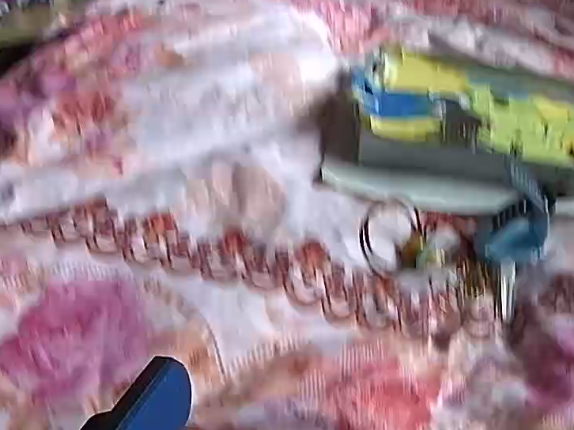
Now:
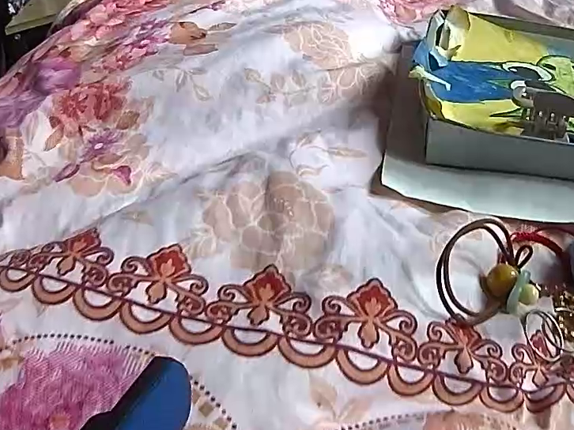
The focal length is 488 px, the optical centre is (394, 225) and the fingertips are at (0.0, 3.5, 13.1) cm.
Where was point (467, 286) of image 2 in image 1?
[385, 253]
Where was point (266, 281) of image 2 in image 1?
[233, 237]
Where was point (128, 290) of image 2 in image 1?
[129, 239]
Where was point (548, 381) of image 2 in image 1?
[449, 323]
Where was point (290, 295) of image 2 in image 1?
[251, 247]
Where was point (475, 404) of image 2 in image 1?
[389, 330]
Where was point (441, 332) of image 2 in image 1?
[363, 278]
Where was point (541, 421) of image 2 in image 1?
[442, 348]
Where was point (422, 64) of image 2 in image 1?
[358, 90]
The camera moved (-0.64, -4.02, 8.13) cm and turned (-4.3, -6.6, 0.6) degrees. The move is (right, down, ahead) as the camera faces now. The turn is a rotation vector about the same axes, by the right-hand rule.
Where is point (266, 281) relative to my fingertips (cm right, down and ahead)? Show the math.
In image 1: (233, 237)
Lens distortion: small
With the camera's turn undone = (233, 237) rotated by (4.3, 6.6, -0.6) degrees = (293, 202)
Parallax in y = 202 - 281 = -79 px
Pixels from centre = 202 - 225 = -23 px
Depth = (focal length × move down - pixels from centre × move ahead) / parallax = (488 × (-4.02) - (-23) × 8.13) / (-79) = (-1961.76 - (-186.99)) / (-79) = -1774.77 / (-79) = 22.5 cm
Right of the camera ≈ -6.1 cm
Down from the camera ≈ 2.7 cm
Offset = (right, down, depth) - fingertips = (-6.1, 2.7, 22.5) - (0.0, 3.5, 13.1) = (-6.1, -0.8, 9.4) cm
If I closed now, would that point be between the fingertips? no
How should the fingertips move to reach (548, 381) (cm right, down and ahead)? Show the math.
In image 1: (449, 323)
Lens distortion: too large to triangulate
Depth by eye ≈ 23.2 cm
Right of the camera ≈ 7.8 cm
Down from the camera ≈ 8.0 cm
Offset = (right, down, depth) - fingertips = (7.8, 8.0, 23.2) - (0.0, 3.5, 13.1) = (7.8, 4.5, 10.1) cm
If I closed now, would that point be between the fingertips? no
